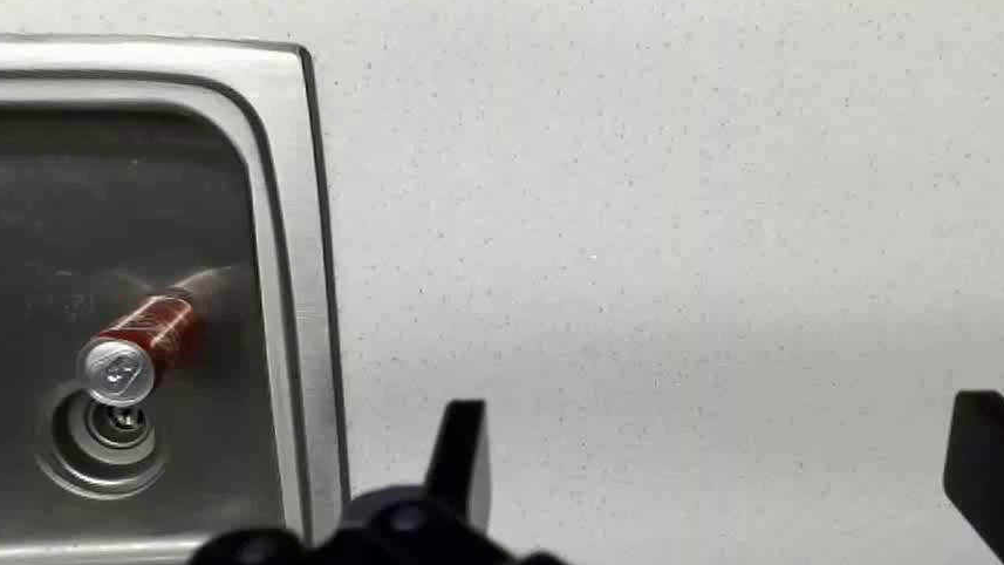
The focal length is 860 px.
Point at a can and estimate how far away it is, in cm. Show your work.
Pixel: (124, 360)
Endpoints: (113, 321), (165, 372)
Size in pixels = sqrt((165 - 113)^2 + (372 - 321)^2) = 73 px
True size ≈ 5.5 cm
Depth = focal length * true size / size in pixels = 860 * 5.5 / 73 = 64.8 cm
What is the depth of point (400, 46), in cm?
54.7
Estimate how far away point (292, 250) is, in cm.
57.6
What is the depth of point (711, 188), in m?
0.595
